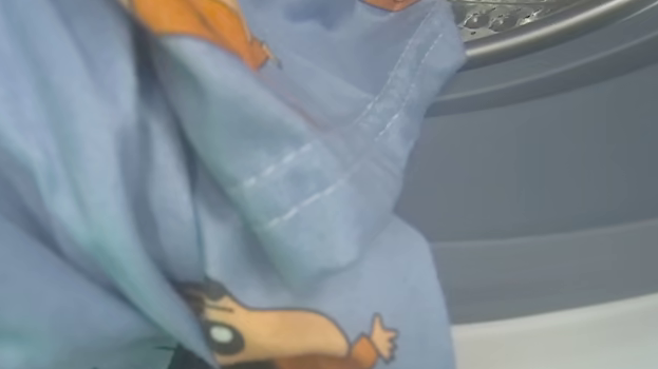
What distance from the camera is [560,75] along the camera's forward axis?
0.546ft

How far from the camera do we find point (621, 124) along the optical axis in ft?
0.470

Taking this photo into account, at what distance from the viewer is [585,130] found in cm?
14.7

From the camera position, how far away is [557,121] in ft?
0.504

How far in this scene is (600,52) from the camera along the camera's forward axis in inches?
6.57

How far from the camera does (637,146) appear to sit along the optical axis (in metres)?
0.137

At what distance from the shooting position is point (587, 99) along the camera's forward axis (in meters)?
0.154
